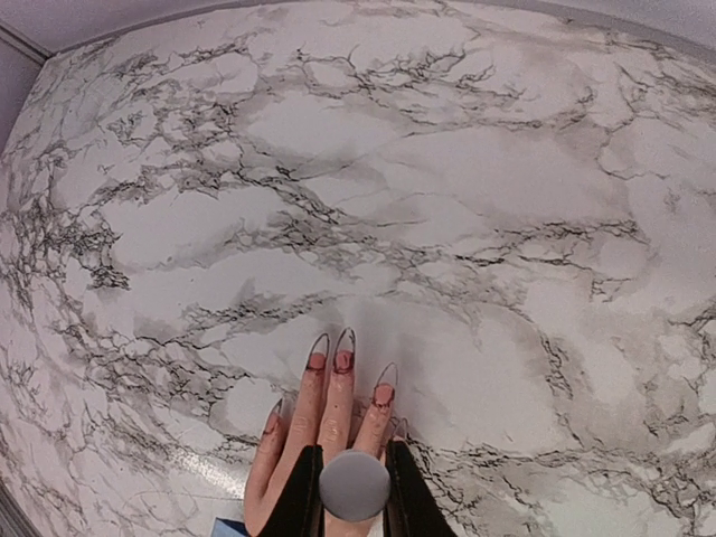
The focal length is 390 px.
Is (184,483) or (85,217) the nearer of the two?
(184,483)

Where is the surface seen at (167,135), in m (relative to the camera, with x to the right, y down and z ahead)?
(-0.179, -0.128, 0.338)

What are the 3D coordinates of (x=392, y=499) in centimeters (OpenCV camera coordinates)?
(0.9, 4.7, 6.8)

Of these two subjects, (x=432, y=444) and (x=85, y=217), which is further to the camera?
(x=85, y=217)

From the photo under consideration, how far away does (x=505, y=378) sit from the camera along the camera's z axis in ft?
0.69

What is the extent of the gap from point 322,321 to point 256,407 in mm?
79

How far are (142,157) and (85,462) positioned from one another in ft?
1.05

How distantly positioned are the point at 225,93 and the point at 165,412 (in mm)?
287

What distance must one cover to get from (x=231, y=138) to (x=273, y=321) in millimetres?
163

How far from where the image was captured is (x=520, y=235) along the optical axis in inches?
8.84

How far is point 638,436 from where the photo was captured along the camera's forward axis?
0.576ft

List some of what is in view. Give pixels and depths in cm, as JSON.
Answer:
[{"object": "brush", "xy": [356, 482], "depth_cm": 7.3}]

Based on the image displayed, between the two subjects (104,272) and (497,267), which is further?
(104,272)

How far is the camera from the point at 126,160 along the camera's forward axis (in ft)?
1.15

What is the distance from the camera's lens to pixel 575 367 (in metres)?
0.20

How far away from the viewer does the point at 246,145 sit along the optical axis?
30.2cm

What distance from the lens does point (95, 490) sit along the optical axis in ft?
0.94

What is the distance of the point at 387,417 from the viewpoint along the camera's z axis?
0.685ft
